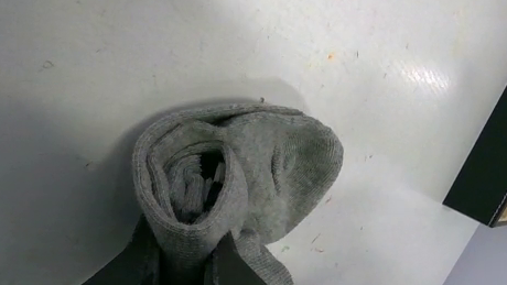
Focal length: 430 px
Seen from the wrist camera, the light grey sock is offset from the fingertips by 3 centimeters to the right.
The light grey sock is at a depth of 17 centimeters.
